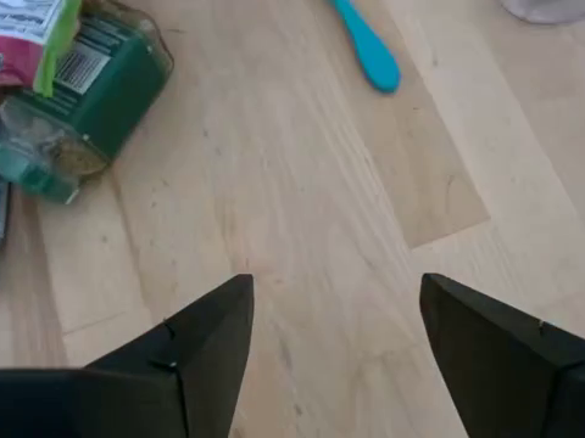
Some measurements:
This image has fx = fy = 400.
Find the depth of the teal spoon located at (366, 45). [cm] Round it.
23

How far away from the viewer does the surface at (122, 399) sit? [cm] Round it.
4

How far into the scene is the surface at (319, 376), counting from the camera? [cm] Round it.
19

